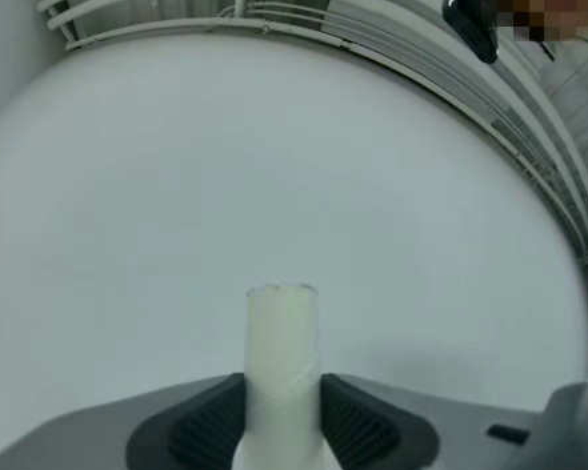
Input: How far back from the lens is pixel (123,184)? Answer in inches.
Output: 13.5 inches
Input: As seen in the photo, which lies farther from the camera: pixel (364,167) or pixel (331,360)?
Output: pixel (364,167)
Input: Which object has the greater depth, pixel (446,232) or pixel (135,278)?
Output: pixel (446,232)
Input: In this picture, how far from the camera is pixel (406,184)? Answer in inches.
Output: 19.7 inches
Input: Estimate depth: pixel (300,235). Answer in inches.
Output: 14.1 inches
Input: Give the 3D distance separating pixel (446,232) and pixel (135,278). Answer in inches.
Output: 26.9 inches
